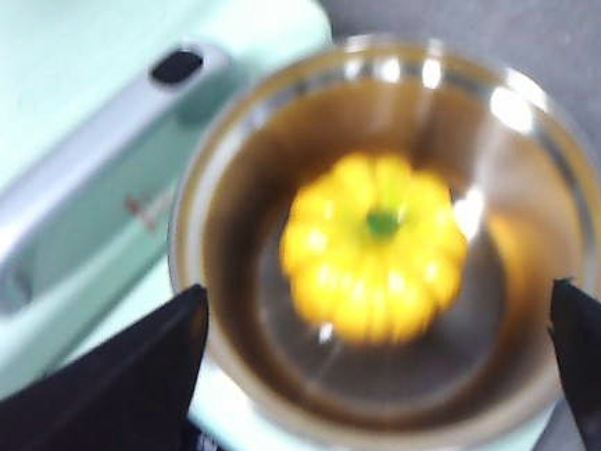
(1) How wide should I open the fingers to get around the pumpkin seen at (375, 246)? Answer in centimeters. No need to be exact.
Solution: 8 cm
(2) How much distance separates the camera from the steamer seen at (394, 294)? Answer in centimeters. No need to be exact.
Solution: 25 cm
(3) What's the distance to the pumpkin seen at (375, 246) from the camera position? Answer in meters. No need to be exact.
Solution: 0.25 m
